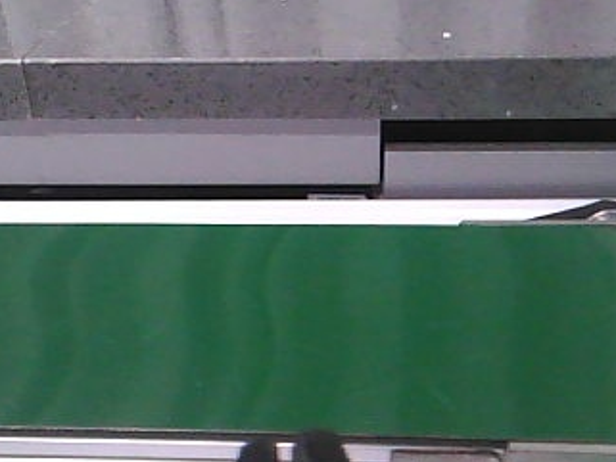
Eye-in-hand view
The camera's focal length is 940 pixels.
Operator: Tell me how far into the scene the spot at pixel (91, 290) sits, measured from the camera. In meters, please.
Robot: 0.382 m
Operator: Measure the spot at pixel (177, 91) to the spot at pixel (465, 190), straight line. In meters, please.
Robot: 0.199 m
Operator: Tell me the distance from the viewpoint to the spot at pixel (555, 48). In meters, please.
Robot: 0.587 m
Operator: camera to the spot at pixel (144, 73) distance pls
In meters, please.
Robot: 0.585 m
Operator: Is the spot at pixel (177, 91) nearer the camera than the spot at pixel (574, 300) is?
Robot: no
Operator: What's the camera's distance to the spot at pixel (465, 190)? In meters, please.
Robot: 0.630 m
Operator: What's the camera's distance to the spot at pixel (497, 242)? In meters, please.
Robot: 0.413 m
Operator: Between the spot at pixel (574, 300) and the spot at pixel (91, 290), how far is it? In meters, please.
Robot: 0.192 m
